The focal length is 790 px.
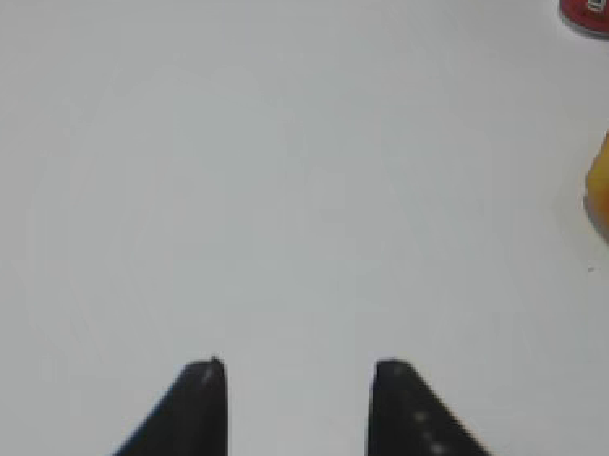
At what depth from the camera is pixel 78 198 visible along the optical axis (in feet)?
1.375

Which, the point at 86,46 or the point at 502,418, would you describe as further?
the point at 86,46

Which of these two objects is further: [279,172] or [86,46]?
[86,46]

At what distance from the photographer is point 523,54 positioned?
18.27 inches

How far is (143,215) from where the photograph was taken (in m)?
0.409

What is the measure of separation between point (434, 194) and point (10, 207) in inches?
8.74

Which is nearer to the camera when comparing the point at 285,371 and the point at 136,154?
the point at 285,371

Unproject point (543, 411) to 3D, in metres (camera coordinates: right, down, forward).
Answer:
(0.098, 0.076, 0.336)

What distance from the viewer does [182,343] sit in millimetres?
365

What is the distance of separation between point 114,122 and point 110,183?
0.152ft

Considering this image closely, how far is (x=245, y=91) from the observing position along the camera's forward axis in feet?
1.507

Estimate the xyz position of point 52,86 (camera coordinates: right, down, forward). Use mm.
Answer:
(-151, -85, 472)

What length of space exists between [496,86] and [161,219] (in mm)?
201

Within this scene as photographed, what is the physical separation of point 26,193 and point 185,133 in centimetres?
9.1

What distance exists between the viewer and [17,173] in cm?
43.1

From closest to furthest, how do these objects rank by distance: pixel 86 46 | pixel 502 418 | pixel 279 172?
pixel 502 418 < pixel 279 172 < pixel 86 46

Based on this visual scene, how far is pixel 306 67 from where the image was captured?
0.469 metres

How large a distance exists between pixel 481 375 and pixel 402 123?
152 mm

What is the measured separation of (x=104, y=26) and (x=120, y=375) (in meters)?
0.248

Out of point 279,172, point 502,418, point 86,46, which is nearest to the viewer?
point 502,418

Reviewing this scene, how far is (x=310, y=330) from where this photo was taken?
14.30 inches

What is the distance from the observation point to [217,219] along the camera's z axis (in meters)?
0.405

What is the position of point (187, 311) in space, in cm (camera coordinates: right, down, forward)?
(-5.5, 3.9, 37.5)
